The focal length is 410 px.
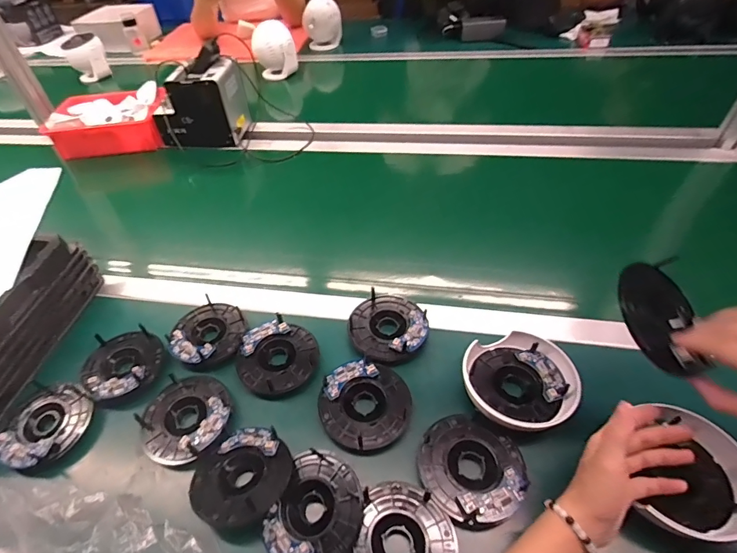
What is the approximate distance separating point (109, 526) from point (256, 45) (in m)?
1.155

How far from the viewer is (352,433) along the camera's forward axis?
43.0cm

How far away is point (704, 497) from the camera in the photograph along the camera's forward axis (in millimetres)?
394

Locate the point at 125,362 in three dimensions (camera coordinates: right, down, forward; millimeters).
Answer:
(-315, 112, 502)

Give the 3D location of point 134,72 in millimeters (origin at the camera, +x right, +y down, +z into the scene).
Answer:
(-807, -698, 1373)

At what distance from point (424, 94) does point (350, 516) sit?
5.303 feet

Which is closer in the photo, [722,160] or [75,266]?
[75,266]

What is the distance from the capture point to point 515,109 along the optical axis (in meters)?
1.558

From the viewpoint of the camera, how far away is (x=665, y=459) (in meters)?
0.374

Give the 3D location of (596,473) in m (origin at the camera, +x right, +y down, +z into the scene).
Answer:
(0.173, 0.151, 0.319)

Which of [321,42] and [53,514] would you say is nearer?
[53,514]

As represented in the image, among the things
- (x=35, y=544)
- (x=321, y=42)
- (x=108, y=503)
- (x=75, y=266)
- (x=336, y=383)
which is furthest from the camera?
(x=321, y=42)

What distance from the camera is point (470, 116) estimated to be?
166.2cm

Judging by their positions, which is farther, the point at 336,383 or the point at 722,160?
the point at 722,160

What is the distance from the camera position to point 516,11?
49.80 inches

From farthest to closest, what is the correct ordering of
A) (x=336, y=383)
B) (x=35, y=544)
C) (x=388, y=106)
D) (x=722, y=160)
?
(x=388, y=106) → (x=722, y=160) → (x=336, y=383) → (x=35, y=544)

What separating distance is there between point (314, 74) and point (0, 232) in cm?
113.1

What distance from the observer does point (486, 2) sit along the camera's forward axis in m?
1.356

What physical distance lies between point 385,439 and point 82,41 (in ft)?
4.837

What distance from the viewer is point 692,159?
88.4 cm

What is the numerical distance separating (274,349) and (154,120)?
2.202ft

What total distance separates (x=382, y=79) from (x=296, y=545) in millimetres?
1555

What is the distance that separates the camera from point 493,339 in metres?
0.534
